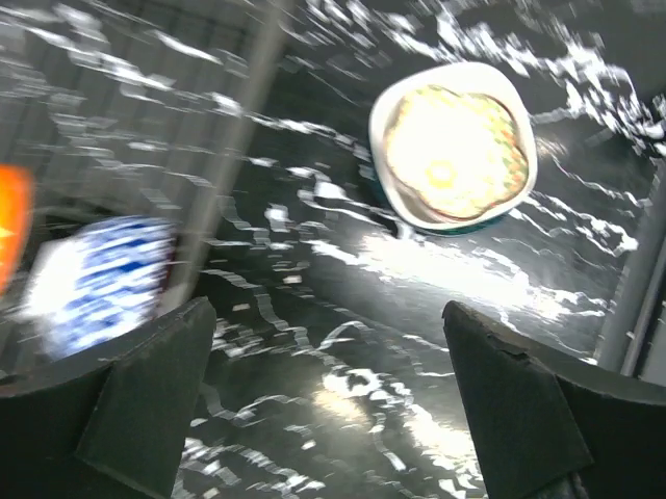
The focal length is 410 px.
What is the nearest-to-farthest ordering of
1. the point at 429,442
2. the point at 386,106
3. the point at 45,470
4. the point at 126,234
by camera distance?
the point at 45,470 → the point at 126,234 → the point at 386,106 → the point at 429,442

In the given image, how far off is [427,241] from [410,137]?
97 mm

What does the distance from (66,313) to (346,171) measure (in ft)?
0.73

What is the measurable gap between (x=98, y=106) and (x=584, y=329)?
0.45m

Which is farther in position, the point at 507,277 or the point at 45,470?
the point at 507,277

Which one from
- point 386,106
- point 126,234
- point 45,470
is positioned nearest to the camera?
point 45,470

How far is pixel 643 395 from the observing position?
0.208 ft

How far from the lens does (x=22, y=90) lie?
13.70 inches

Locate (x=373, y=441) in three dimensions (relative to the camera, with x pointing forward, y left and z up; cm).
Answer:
(33.1, -3.2, -15.4)

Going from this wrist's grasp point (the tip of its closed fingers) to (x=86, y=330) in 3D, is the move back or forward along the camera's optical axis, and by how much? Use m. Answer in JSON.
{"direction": "forward", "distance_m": 0.078}

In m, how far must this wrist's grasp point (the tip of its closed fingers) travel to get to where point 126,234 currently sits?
0.16

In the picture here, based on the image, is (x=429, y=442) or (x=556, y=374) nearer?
(x=556, y=374)

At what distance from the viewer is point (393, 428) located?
0.33 meters

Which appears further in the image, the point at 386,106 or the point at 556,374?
the point at 386,106

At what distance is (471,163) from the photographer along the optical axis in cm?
27.0

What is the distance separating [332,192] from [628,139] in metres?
0.25

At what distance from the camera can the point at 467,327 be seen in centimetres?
12.3

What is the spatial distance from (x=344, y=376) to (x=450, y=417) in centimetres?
9.2

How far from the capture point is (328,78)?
13.53 inches

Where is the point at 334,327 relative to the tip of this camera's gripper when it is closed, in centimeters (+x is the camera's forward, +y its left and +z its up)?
(18.6, -0.2, -4.2)

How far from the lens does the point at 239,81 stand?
0.34 meters

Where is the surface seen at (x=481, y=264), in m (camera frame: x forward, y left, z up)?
(0.335, -0.121, -0.009)

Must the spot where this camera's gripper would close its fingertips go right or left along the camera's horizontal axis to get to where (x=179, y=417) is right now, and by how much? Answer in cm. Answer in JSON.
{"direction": "left", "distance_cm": 4.1}

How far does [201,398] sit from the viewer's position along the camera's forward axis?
335 mm

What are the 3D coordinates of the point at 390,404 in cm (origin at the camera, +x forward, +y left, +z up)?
(33.2, -4.6, -12.5)

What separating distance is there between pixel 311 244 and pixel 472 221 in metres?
0.13

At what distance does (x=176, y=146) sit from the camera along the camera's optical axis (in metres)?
0.34
